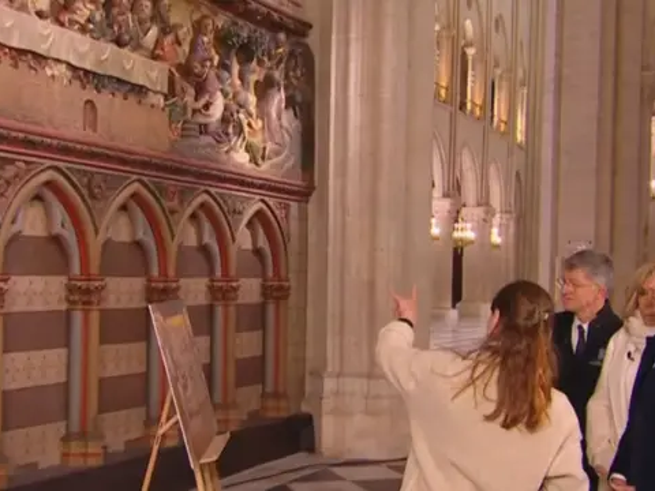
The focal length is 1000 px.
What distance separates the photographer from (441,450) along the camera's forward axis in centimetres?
298

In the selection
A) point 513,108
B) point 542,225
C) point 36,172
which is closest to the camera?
point 36,172

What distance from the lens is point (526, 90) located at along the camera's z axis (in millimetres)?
32480

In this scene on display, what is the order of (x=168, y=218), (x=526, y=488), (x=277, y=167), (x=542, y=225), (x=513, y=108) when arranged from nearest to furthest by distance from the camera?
(x=526, y=488)
(x=168, y=218)
(x=277, y=167)
(x=542, y=225)
(x=513, y=108)

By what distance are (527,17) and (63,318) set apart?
28.3 metres

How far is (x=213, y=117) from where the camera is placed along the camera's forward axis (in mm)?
8117

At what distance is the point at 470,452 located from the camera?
2909 mm

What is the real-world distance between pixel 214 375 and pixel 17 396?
2.32 meters

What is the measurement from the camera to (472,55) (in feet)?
97.1

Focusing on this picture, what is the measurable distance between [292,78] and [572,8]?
6133mm

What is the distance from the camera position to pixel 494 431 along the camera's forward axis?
2.87m

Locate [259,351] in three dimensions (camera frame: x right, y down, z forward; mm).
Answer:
(-621, 972, 9216)

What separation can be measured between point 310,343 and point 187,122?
272cm

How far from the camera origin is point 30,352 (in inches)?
257

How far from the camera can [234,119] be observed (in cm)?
845

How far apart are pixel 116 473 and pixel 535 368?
4.84 metres

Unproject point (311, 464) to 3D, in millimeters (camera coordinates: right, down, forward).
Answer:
(-139, 1941, 8884)

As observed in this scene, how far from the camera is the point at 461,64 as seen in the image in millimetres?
29250

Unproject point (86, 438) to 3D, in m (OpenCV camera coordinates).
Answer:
(-1.64, 1.32, 6.86)

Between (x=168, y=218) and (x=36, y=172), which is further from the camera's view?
(x=168, y=218)

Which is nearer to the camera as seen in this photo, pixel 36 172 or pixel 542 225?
pixel 36 172

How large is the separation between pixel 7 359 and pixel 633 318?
3.97m

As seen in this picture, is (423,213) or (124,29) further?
(423,213)
